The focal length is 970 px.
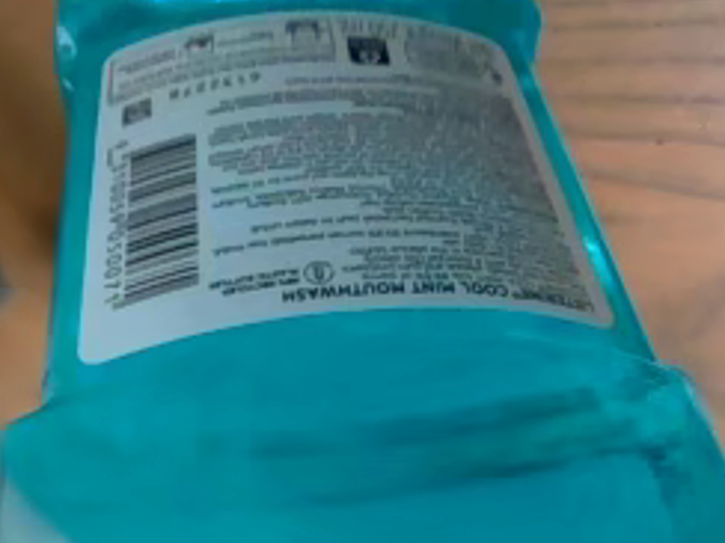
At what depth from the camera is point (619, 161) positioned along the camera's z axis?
191mm

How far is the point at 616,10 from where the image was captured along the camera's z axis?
6.58 inches

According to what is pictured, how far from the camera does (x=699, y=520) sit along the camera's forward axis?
74 mm

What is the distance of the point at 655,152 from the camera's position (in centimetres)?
18.4

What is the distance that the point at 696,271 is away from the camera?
198 mm

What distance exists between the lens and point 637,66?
17.3 cm

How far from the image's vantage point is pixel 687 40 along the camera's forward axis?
0.163 m

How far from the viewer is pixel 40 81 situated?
32.3 centimetres

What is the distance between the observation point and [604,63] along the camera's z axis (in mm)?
177
